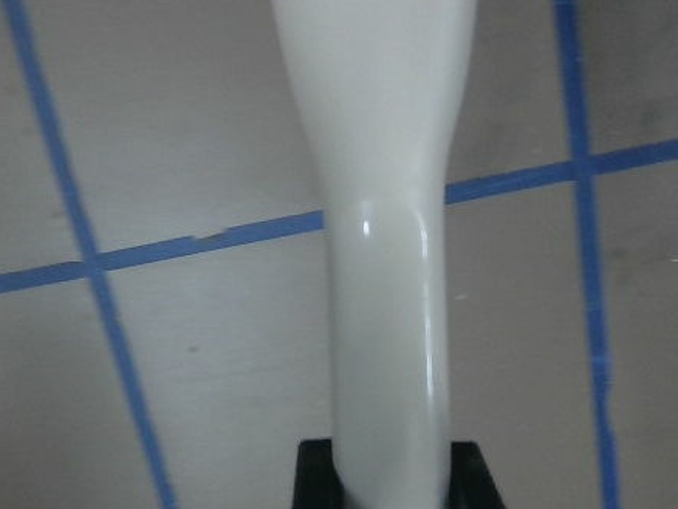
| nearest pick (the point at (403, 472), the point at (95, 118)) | point at (403, 472) |
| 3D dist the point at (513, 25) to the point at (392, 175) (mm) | 223 |
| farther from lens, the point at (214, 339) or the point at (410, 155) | point at (214, 339) |
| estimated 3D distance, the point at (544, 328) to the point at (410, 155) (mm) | 268 |
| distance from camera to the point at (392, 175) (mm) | 124 |
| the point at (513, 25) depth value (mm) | 317 |
